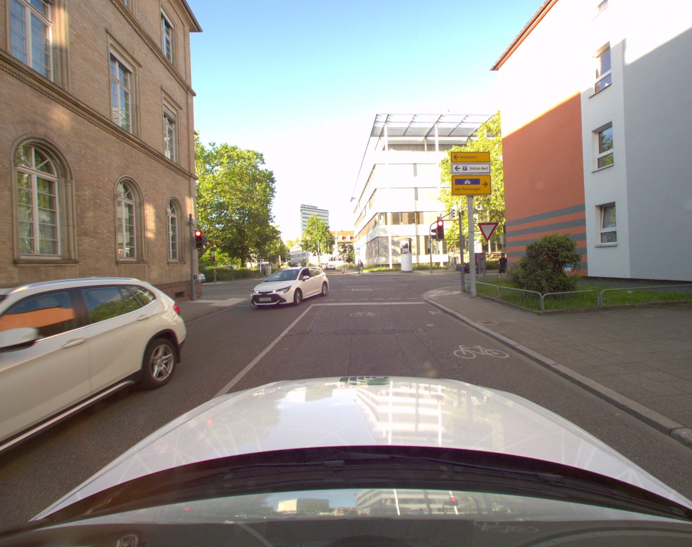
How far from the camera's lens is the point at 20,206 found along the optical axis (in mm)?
6805

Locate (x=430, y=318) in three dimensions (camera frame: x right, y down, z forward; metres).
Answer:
(2.30, 1.21, 8.11)

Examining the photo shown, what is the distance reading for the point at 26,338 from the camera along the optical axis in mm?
2649

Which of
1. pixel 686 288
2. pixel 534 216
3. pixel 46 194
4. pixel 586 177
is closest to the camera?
pixel 46 194

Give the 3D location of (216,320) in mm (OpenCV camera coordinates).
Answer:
(-3967, 1417, 9712)

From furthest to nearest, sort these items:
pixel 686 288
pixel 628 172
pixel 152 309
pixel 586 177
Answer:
pixel 586 177
pixel 628 172
pixel 686 288
pixel 152 309

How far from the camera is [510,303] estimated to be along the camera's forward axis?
29.0 feet

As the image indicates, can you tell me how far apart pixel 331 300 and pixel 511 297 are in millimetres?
6693

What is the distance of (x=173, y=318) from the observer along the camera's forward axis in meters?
4.61

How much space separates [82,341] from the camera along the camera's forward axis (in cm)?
315

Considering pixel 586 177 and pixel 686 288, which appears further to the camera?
pixel 586 177

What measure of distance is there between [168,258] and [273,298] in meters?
5.11

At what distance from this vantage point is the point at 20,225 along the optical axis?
682 cm

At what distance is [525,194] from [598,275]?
564cm

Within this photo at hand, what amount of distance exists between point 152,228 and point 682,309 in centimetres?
1599

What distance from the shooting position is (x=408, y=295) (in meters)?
13.5

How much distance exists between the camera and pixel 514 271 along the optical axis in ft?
31.6

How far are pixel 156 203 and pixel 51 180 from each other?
424cm

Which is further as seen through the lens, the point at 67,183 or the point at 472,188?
the point at 472,188

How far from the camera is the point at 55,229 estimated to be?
316 inches

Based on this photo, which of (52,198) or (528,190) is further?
(528,190)

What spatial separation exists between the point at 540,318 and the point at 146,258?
41.4ft

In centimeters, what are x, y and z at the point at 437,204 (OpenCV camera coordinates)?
(1469, -1084, 4688)
